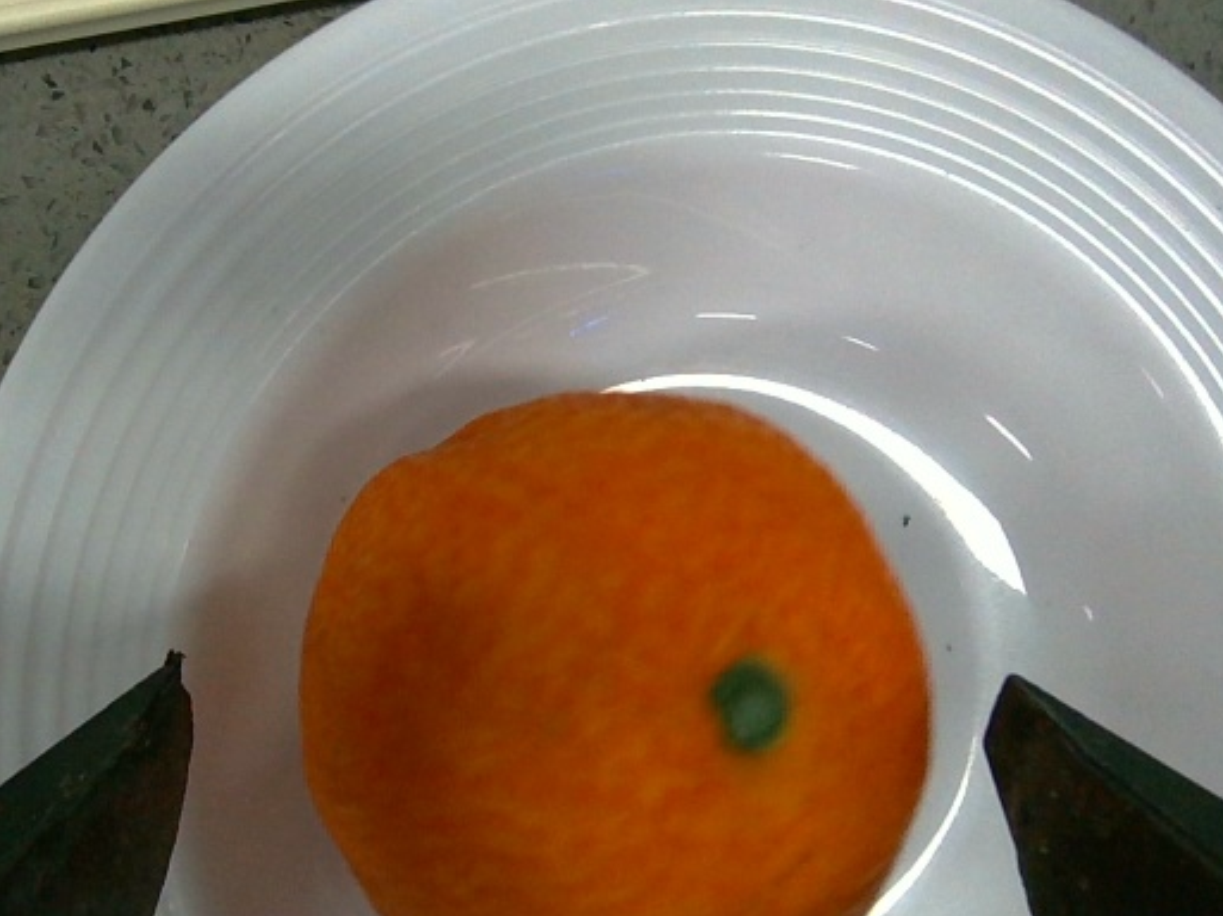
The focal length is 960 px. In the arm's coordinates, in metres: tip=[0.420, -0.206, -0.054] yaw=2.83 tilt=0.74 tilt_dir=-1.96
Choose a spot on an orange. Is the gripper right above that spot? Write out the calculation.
Orange: at (611, 707)
Spot straight below the gripper: (588, 706)
Error right in the image ≈ -0.002 m
Error up in the image ≈ -0.001 m
Image right, in the arm's axes = (cos(yaw), sin(yaw)) = (cos(2.83), sin(2.83)) = (-0.952, 0.307)
Image up, in the arm's axes = (-sin(yaw), cos(yaw)) = (-0.307, -0.952)
Move = error right × image right + error up × image up = -0.002 × (-0.952, 0.307) + (-0.001) × (-0.307, -0.952) = (0.002, 0.000) m
New position = tip + move = (0.420, -0.206) + (0.002, 0.000) = (0.422, -0.206) m
Length of the move = √(0.002² + 0.000²) = 0.002 m
Lined up (within 0.02 m)? 0.002 < 0.02, so yes
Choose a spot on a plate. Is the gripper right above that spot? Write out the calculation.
Plate: at (444, 258)
Spot straight below the gripper: (588, 706)
Error right in the image ≈ -0.017 m
Error up in the image ≈ 0.062 m
Image right, in the arm's axes = (cos(yaw), sin(yaw)) = (cos(2.83), sin(2.83)) = (-0.952, 0.307)
Image up, in the arm's axes = (-sin(yaw), cos(yaw)) = (-0.307, -0.952)
Move = error right × image right + error up × image up = -0.017 × (-0.952, 0.307) + 0.062 × (-0.307, -0.952) = (-0.003, -0.064) m
New position = tip + move = (0.420, -0.206) + (-0.003, -0.064) = (0.417, -0.270) m
Length of the move = √((-0.003)² + (-0.064)²) = 0.064 m
Lined up (within 0.02 m)? 0.064 ≥ 0.02, so no
